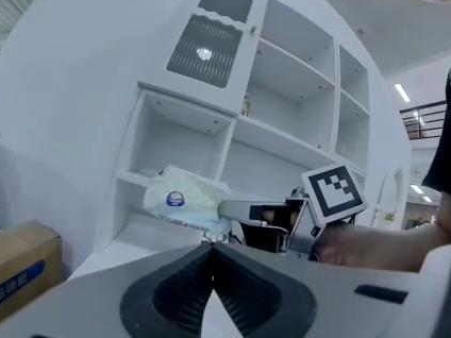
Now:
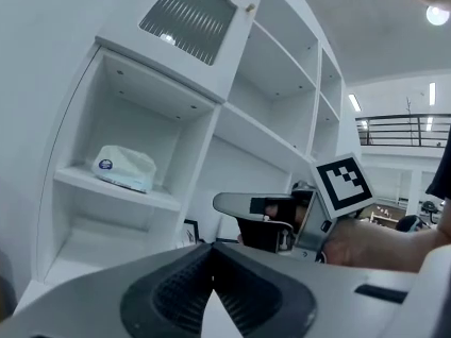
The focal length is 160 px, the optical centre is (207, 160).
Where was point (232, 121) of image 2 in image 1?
[252, 130]
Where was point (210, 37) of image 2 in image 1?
[221, 64]
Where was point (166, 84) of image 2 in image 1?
[192, 108]
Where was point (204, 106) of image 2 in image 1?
[224, 121]
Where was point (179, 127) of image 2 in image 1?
[211, 138]
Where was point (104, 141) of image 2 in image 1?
[154, 153]
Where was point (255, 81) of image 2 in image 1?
[277, 88]
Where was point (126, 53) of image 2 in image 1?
[160, 90]
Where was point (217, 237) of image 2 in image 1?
hidden
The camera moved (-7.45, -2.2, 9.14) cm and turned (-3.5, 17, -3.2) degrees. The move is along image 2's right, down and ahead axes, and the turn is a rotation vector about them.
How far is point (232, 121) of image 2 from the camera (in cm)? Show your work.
Same point in image 1: (252, 130)
Lens distortion: small
Corrected for the turn = (252, 130) rotated by (3.5, -17, 3.2) degrees = (205, 122)
Shift in x = 205 - 232 = -27 px
Pixels from centre = 205 - 207 = -2 px
Depth = (focal length * move right - pixels from centre * move ahead) / shift = (160 * (-7.45) - (-2) * 9.14) / (-27) = (-1192 - (-18.28)) / (-27) = -1173.72 / (-27) = 43.5 cm
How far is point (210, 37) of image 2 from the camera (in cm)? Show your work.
Same point in image 1: (221, 64)
Lens distortion: too large to triangulate
Estimated depth ~ 32.3 cm
